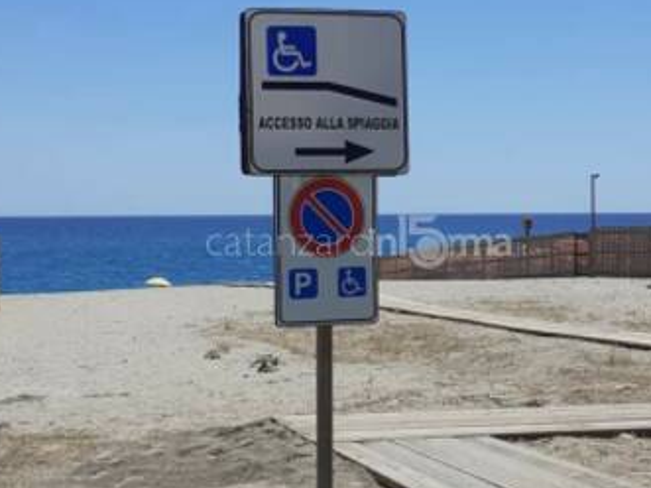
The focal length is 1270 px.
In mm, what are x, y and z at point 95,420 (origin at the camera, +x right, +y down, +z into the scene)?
(-2180, 1669, 12168)

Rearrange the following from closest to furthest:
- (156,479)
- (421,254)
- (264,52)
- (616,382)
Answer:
(264,52) → (156,479) → (616,382) → (421,254)

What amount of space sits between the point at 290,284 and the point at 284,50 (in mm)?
737

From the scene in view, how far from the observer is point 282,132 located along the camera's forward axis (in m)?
4.00

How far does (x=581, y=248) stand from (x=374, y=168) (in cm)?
3619

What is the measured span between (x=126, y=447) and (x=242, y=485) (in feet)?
7.26

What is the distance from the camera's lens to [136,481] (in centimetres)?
853

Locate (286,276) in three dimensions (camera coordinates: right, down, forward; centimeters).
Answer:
(-12, 10, 406)

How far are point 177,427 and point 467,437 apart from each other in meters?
3.22

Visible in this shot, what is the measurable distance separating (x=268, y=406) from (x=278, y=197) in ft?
28.6

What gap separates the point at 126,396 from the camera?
14028mm

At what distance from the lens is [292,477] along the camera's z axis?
8.15m

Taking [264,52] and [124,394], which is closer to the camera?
[264,52]

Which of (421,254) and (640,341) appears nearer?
(640,341)

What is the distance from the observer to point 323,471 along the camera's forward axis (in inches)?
169

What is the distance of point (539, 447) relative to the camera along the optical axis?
8.81 m

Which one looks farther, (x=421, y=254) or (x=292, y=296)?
(x=421, y=254)

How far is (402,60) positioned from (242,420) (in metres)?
7.76

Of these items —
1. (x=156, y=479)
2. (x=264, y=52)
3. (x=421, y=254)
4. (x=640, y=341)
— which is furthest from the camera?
(x=421, y=254)

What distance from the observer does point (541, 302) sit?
2621 centimetres

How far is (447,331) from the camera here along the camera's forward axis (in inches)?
787

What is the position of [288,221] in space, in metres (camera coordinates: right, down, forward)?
(-0.12, -0.07, 4.03)

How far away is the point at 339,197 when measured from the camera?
4.08 metres
